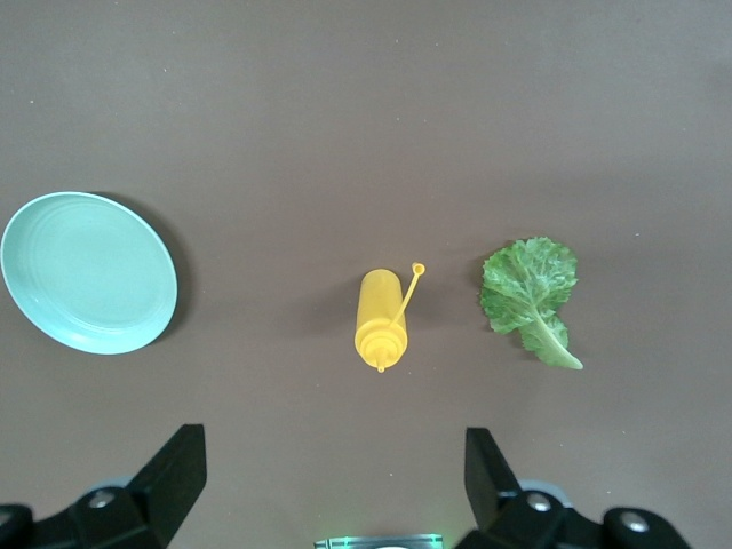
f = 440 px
[request] Where would you grab the lettuce leaf, its right or left side, to pull it out toward the nearest side edge of the image?
Options: left | right
[reply] right
[request] A lid slides in horizontally and hides the lettuce leaf only after hiding the yellow squeeze bottle at (x=382, y=337). From which side of the image does it enter: right or left?
Options: left | right
[reply] left
